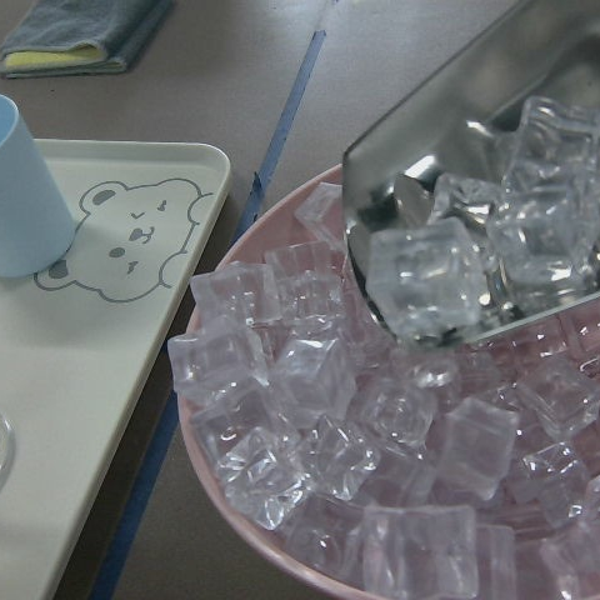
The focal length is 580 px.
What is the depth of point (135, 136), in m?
0.430
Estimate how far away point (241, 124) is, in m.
0.429
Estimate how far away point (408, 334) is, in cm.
18.2
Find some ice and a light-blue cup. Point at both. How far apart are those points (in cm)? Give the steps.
Ice: at (418, 549), depth ≈ 15.7 cm
Light-blue cup: at (29, 219), depth ≈ 32.7 cm
Gap across the image ≈ 23.9 cm
Depth gap = 32.7 - 15.7 = 17.0 cm
Straight-line distance = √(gap across the image² + depth gap²) = √(23.9² + 17.0²) = 29.3 cm
